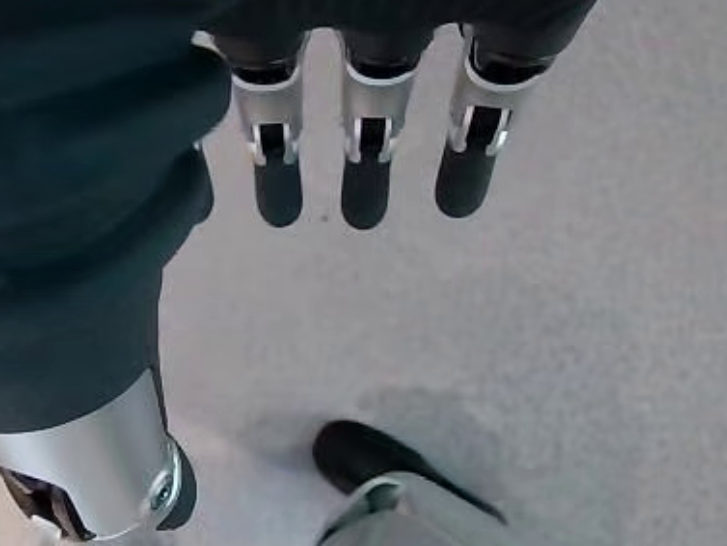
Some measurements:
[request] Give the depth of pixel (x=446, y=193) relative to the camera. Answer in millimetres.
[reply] ~204 mm.
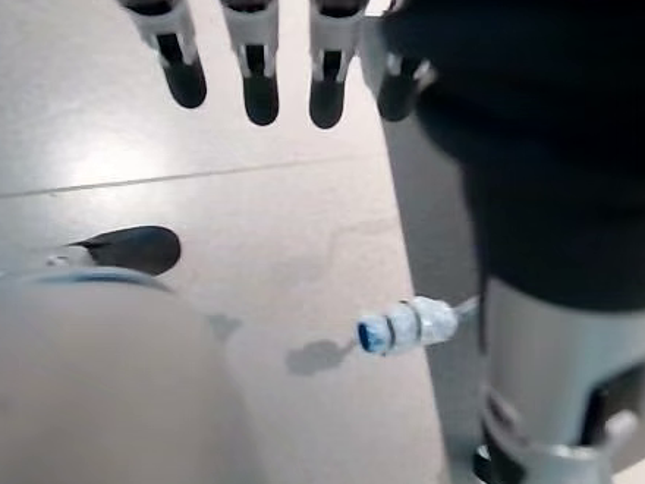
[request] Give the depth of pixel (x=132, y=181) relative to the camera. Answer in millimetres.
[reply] ~611 mm.
